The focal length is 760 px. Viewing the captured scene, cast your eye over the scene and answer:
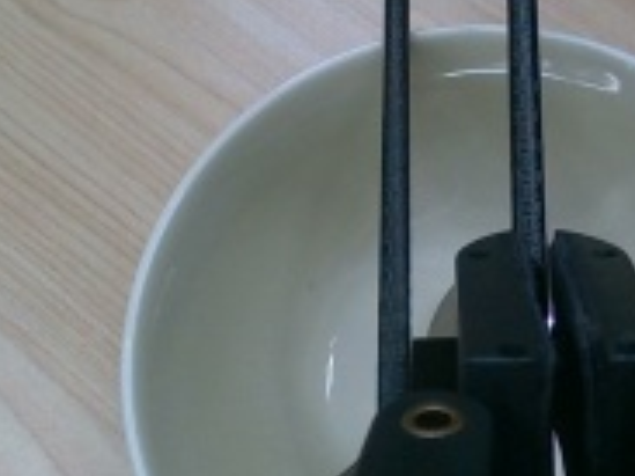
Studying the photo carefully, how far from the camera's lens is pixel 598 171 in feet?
0.516

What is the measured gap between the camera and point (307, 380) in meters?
0.164

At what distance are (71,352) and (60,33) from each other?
105mm

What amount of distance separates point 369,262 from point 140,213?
8.1cm

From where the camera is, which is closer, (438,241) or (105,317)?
(438,241)

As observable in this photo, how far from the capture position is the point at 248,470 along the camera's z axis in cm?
14.2

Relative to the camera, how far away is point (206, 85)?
23.9cm

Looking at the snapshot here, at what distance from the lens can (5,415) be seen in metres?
0.209

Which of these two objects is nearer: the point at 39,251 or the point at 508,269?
the point at 508,269

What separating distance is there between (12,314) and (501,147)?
0.139 m

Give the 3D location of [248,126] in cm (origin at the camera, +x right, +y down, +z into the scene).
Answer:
(-1.2, -2.1, 14.6)

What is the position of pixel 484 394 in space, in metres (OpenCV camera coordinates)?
(0.017, 0.016, 0.075)

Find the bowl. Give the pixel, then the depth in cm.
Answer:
(258, 255), 15.5 cm

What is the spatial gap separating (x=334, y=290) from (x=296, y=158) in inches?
1.30

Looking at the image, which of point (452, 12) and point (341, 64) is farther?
point (452, 12)

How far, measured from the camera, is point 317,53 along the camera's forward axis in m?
0.237

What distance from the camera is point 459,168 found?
16.8cm

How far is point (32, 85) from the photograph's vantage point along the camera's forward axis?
0.819 feet
